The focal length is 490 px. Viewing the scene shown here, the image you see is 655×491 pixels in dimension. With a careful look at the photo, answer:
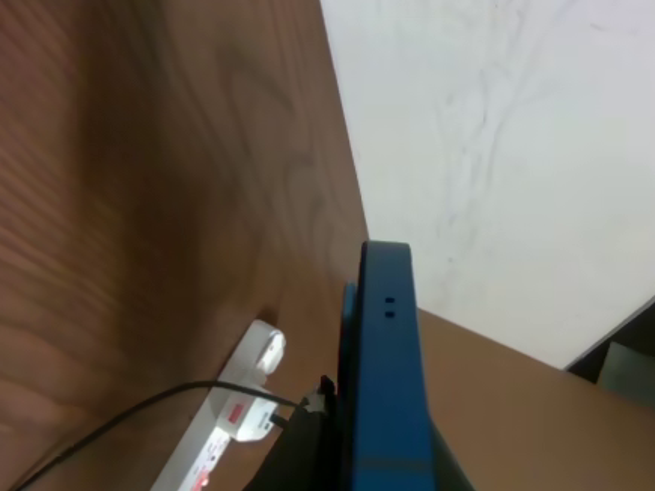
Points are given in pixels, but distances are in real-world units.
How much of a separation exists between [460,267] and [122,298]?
1.578ft

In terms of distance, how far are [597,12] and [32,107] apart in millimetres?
299

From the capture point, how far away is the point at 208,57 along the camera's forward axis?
0.980ft

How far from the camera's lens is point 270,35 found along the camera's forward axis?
1.121ft

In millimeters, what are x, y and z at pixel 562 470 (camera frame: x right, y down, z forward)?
(375, 359, 749)

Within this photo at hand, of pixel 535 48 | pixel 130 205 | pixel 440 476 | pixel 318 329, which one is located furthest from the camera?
pixel 318 329

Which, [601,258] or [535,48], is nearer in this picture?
[535,48]

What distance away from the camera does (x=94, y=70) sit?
0.24 meters

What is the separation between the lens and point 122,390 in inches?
14.20

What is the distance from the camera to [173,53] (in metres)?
0.28

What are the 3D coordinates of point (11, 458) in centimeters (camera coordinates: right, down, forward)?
(-18.0, 12.2, 29.2)

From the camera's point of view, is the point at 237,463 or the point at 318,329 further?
the point at 318,329

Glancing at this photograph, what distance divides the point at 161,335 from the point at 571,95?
13.55 inches

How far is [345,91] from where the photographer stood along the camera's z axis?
0.47 metres

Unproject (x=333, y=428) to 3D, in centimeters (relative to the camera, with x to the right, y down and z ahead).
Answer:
(0.1, 3.1, 8.4)

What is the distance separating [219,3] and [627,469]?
85.2cm

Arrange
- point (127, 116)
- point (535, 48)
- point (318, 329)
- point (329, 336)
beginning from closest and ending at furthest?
point (127, 116)
point (535, 48)
point (318, 329)
point (329, 336)

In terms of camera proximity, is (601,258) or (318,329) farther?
(318,329)

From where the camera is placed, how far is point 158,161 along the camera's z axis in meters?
0.30

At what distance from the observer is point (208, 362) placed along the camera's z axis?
1.497 feet

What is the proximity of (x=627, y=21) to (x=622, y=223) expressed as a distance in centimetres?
21.0

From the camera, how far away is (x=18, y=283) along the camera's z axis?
25.0 cm

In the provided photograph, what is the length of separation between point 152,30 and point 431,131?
270 mm
